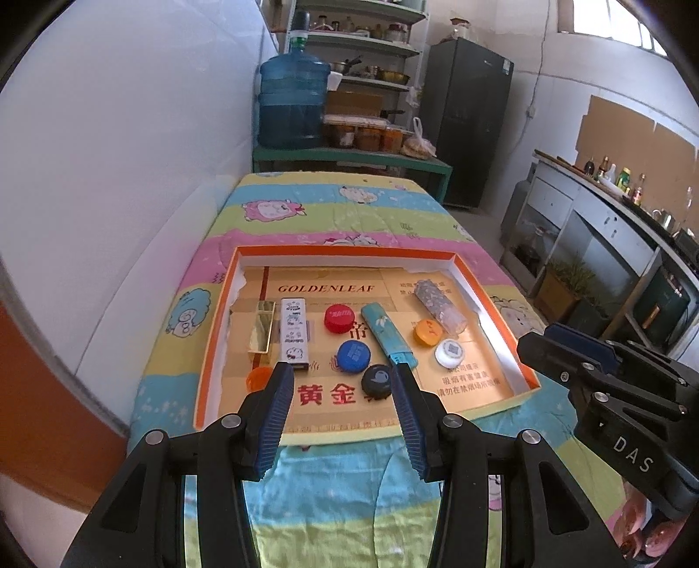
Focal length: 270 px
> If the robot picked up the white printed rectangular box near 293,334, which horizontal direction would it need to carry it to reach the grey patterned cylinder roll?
Right
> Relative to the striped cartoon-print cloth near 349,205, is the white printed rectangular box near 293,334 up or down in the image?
Down
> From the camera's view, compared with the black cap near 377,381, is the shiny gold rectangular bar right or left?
Left
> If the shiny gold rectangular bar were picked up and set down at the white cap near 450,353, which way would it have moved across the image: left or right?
Right
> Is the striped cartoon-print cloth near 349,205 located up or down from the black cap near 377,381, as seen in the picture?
Up
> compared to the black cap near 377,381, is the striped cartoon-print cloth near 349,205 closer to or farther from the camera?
Farther
